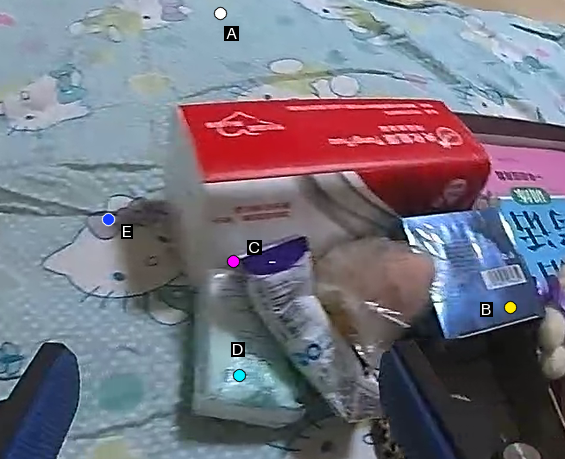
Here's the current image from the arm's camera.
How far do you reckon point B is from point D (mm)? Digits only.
148
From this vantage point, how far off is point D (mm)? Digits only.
236
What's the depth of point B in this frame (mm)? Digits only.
267
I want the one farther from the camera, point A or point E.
point A
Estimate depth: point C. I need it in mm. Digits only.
275
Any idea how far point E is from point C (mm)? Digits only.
91
